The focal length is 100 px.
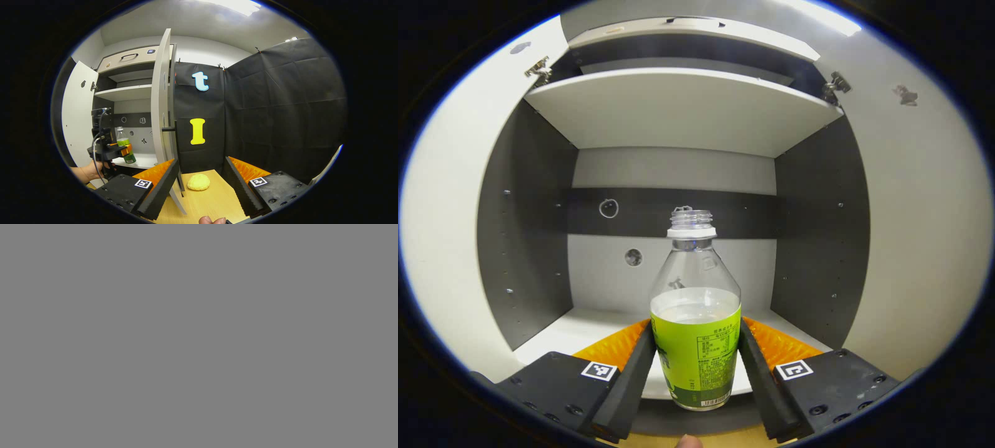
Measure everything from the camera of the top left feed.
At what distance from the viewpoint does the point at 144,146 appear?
69.4 cm

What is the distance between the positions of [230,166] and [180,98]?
3.513ft

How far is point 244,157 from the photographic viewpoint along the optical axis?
3.036 feet

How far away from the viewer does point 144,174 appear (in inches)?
3.29

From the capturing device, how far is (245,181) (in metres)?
0.068

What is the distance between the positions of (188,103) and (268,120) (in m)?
0.859

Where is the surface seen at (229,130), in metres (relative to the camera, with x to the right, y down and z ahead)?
(0.372, 0.221, 1.198)

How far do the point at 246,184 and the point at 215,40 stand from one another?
3.276 meters

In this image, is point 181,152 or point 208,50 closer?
point 181,152

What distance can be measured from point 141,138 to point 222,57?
192.7cm

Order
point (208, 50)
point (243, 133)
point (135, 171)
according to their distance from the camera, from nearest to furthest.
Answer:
point (135, 171) < point (243, 133) < point (208, 50)

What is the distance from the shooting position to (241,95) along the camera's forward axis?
3.481 feet

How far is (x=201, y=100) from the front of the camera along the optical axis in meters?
1.199

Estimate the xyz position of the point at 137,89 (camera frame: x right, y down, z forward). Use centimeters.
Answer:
(-32.3, -15.0, 43.6)

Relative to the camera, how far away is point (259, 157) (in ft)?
2.425

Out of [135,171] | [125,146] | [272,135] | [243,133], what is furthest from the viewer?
[243,133]

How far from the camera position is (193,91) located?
3.862 ft

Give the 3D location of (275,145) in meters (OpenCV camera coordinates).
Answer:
(0.630, 0.294, 0.609)

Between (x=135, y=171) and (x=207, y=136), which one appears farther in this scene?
(x=207, y=136)

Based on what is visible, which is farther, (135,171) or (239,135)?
(239,135)

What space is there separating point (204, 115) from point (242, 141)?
55.4cm

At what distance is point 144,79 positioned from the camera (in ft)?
2.201

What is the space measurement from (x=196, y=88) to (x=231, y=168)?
117.9 cm
